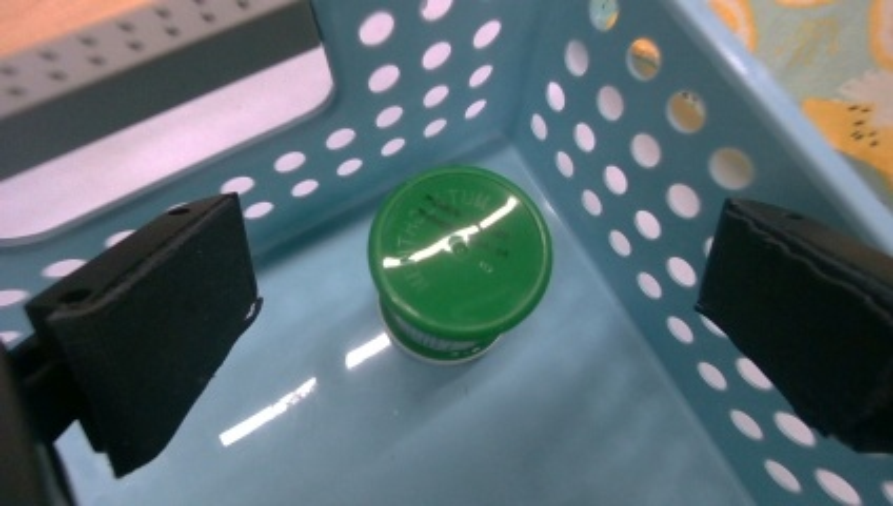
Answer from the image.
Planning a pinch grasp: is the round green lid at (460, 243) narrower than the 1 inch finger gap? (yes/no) No
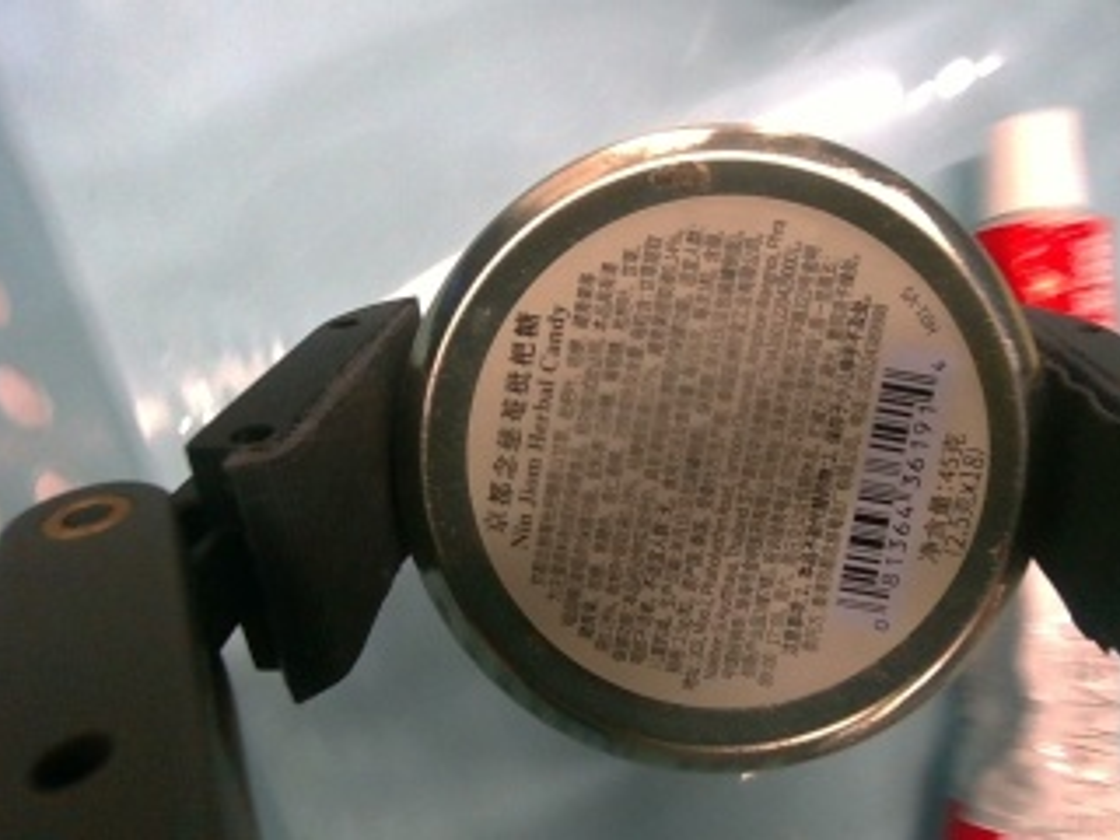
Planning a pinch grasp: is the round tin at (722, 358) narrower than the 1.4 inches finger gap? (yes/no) No
